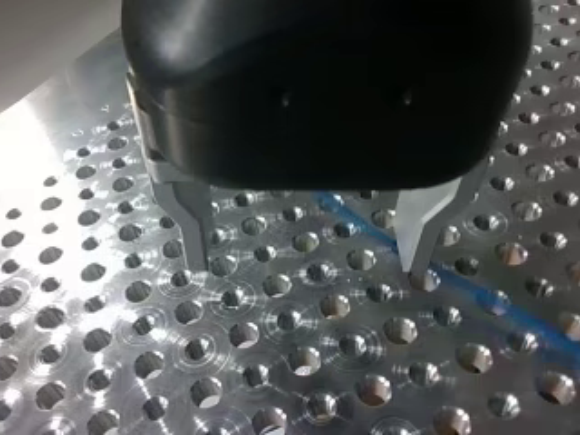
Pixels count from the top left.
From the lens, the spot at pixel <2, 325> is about 7 inches away.
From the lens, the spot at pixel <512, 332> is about 6 inches away.
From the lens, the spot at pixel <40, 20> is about 80 inches away.
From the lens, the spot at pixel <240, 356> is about 6 inches away.
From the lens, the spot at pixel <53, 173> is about 9 inches away.
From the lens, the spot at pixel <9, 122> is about 10 inches away.
